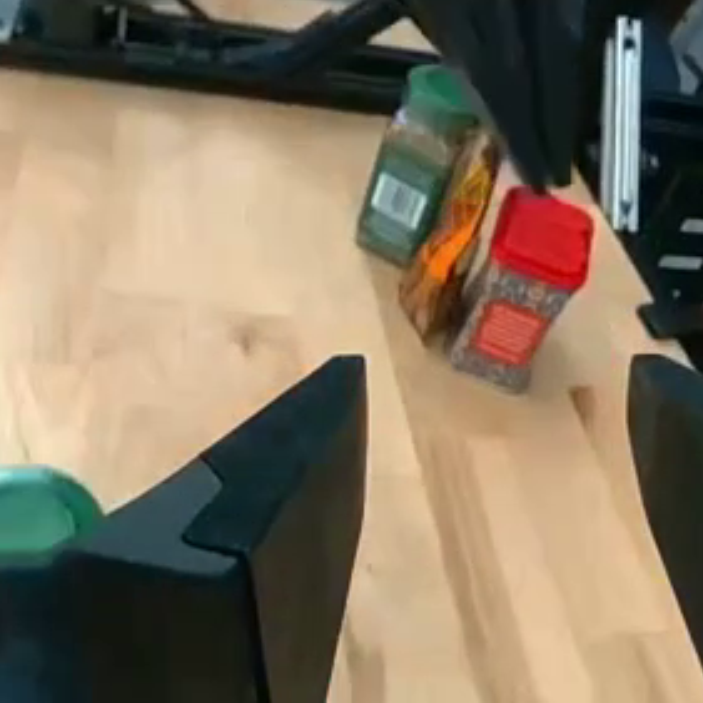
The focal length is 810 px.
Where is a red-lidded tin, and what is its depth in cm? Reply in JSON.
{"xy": [537, 270], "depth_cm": 36.8}
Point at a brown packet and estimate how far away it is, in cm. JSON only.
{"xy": [437, 270], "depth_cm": 41.0}
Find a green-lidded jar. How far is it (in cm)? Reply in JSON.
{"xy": [437, 118], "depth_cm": 41.2}
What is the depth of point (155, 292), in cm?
39.9
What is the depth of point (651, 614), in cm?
34.1
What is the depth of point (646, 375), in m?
0.099
